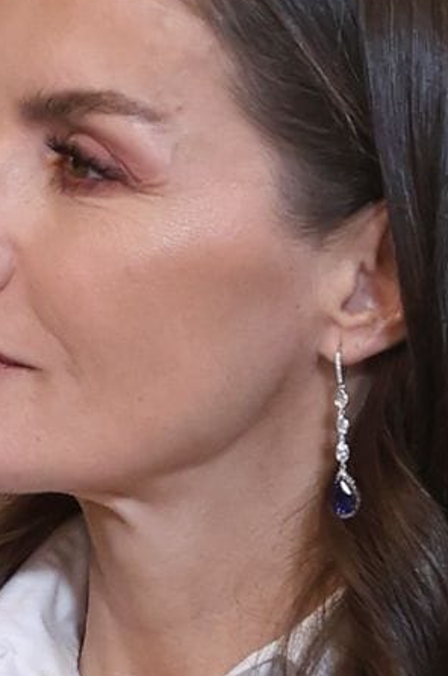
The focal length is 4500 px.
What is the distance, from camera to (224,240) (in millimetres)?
2620

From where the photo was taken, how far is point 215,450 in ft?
8.84

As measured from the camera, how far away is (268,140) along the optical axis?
2648mm

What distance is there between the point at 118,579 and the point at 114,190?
29cm

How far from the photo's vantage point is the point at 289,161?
2657mm

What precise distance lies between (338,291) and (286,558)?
0.56ft

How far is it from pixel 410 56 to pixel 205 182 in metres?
0.14

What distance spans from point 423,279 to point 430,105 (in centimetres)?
10

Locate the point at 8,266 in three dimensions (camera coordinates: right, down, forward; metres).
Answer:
(-0.13, -0.04, 2.61)

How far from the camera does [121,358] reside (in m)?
2.60

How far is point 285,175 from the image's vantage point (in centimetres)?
266

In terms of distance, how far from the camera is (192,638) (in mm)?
2764

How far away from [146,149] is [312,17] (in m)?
0.14

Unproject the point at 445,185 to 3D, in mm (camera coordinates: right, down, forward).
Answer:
(130, -89, 2631)

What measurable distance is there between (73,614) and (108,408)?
1.29ft

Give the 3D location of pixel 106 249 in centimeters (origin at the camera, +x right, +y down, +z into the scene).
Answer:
(-7, -5, 259)

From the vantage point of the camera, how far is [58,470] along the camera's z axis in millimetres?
2594

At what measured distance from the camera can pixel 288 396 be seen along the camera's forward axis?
275cm
